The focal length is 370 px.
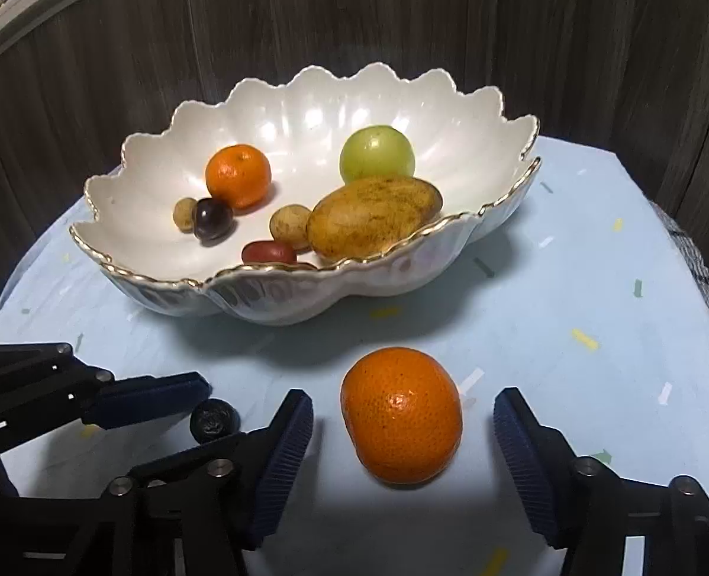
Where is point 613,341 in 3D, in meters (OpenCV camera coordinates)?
(0.123, 0.025, 0.141)

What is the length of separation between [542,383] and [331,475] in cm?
9.4

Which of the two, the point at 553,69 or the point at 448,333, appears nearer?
the point at 448,333

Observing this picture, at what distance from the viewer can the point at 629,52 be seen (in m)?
0.228

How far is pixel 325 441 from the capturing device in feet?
0.434

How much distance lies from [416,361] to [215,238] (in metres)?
0.161

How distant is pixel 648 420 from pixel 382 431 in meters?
0.116

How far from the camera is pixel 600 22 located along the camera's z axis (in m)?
0.246

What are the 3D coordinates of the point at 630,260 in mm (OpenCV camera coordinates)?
(167, -19, 176)

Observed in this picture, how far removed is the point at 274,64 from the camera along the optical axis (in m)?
0.428

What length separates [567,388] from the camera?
131 millimetres

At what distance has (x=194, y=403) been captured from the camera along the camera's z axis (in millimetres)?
145

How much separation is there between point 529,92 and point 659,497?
0.520 m

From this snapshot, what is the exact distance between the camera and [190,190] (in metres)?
0.263

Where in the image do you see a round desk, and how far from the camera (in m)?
(603, 257), 0.182 m

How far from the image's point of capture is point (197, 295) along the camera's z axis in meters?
0.122

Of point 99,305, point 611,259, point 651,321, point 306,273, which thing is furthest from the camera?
point 99,305

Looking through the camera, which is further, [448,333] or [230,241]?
[230,241]

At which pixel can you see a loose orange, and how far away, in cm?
[402, 415], 9.8 cm
